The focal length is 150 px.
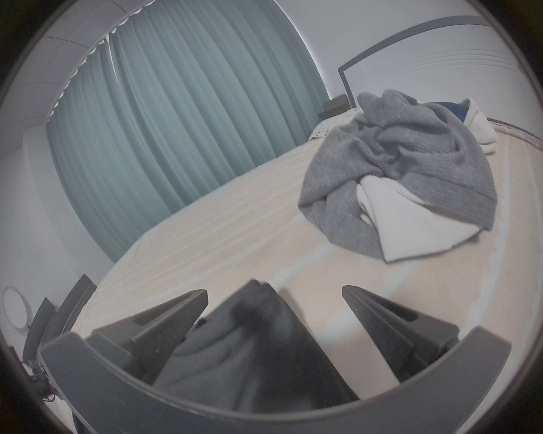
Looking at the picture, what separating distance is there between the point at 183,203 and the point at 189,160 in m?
0.40

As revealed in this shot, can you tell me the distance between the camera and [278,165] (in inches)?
26.27

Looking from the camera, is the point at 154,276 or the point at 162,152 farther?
the point at 162,152

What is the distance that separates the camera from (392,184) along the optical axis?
0.11 metres

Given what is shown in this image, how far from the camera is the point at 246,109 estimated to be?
1.03 m

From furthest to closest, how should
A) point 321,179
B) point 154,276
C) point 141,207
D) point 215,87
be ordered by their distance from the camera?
point 141,207 → point 215,87 → point 154,276 → point 321,179

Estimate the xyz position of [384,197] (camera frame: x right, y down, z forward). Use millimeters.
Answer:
(104, -18, 112)

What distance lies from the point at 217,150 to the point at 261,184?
2.863 feet

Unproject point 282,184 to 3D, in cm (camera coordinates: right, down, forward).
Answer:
(3.3, -9.2, 40.4)

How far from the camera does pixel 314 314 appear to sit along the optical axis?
0.10m

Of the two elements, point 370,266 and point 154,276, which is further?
point 154,276

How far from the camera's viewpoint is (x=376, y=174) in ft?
0.45

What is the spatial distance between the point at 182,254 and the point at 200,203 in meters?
0.53

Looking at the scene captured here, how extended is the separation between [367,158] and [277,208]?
18.6 cm

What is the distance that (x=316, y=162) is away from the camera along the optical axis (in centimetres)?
18.9

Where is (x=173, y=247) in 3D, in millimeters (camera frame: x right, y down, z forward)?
(-288, 90, 382)

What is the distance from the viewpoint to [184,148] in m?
1.08

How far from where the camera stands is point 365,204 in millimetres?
128

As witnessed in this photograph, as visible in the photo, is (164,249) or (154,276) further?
(164,249)

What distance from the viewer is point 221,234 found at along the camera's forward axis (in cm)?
30.7

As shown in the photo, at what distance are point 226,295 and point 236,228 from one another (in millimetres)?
157

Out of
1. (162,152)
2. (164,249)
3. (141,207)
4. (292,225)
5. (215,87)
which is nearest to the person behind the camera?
(292,225)

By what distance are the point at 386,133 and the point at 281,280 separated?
0.634ft
